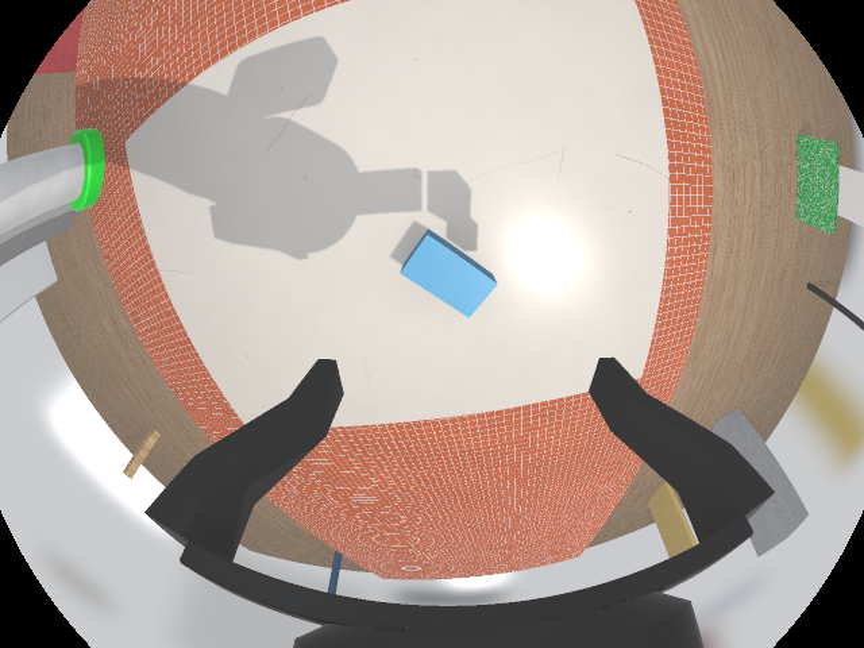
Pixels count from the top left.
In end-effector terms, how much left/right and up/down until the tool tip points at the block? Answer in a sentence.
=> The move is 0.8 cm to the left and 1.6 cm up.
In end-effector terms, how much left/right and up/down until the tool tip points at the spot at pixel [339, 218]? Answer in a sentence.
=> The move is 7.6 cm to the left and 4.8 cm up.
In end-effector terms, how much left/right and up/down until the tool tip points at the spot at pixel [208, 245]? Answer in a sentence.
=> The move is 19.0 cm to the left and 4.1 cm up.
